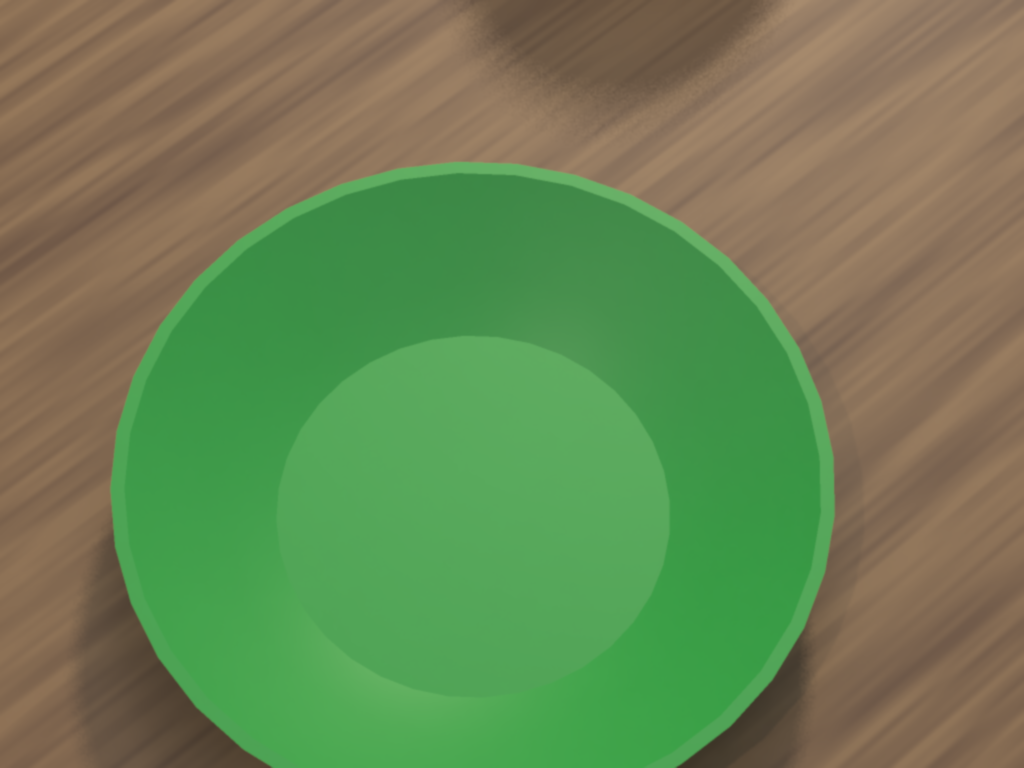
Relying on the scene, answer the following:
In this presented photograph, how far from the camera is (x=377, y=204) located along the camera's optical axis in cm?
60.4

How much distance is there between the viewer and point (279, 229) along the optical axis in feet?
1.964

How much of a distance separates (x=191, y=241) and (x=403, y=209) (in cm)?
5.5

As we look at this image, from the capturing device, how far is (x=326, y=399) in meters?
0.603

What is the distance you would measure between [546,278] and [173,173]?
0.096m

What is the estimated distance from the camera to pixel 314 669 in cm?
56.9

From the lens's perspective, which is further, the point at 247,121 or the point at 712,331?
the point at 247,121

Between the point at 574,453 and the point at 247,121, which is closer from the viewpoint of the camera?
the point at 574,453

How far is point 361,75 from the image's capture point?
0.646 m

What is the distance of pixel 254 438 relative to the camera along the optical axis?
594 millimetres

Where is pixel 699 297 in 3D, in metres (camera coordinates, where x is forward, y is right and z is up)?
(0.598, 0.043, 0.020)

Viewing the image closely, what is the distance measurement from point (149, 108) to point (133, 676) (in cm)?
14.6

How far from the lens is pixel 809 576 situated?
1.847 feet

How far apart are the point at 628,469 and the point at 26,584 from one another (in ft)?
0.449

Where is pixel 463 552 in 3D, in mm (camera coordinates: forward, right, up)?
(586, -11, -37)

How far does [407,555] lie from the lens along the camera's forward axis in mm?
586

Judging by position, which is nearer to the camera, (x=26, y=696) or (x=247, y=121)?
(x=26, y=696)

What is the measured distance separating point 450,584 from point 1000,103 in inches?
7.30

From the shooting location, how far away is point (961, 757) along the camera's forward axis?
0.571 meters

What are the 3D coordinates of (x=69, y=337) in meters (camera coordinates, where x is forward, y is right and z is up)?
(0.613, -0.103, 0.011)
